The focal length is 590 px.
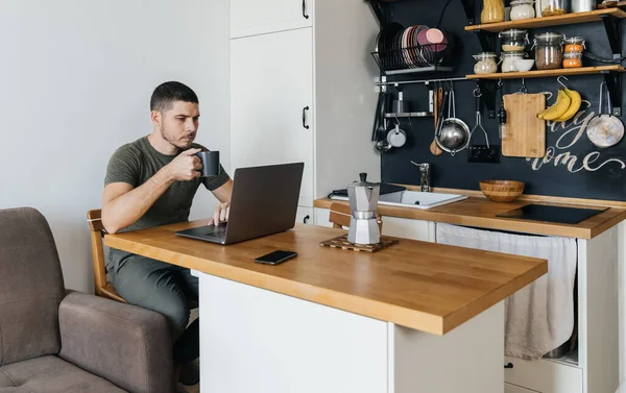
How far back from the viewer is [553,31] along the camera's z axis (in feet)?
9.06

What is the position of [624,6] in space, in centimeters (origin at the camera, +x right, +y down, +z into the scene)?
(133, -81, 251)

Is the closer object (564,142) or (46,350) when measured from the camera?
(46,350)

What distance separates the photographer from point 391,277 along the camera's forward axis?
1.44 m

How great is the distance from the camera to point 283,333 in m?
1.51

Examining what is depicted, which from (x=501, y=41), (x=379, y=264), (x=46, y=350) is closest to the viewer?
(x=379, y=264)

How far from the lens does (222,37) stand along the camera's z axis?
327cm

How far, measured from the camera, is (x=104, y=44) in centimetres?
267

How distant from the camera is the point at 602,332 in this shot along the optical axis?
2.39m

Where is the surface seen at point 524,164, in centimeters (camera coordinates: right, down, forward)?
(105, -16, 292)

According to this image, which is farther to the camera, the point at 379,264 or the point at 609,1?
the point at 609,1

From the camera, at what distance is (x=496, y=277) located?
143 centimetres

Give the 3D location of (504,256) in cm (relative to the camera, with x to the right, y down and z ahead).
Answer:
(54, 17, 164)

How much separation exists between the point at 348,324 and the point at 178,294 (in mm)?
981

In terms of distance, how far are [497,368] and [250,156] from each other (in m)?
2.01

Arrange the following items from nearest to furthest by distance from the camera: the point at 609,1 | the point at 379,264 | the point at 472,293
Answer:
the point at 472,293
the point at 379,264
the point at 609,1

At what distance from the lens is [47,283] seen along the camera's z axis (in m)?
2.07

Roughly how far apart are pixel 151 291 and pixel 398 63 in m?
1.80

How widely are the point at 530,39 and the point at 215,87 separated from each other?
1.65m

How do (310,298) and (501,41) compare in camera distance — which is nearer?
(310,298)

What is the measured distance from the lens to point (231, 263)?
63.2 inches

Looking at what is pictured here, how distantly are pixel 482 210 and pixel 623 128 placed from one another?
722 mm

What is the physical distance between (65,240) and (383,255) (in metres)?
1.58
